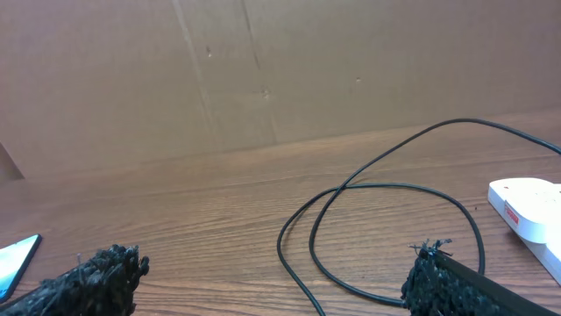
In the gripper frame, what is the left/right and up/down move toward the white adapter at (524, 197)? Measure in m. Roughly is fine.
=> Right 0.25 m, down 0.09 m
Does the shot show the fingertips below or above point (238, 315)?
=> Above
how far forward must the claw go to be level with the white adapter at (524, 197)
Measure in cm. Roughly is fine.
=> 17 cm
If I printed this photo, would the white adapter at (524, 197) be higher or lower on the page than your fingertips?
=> Higher
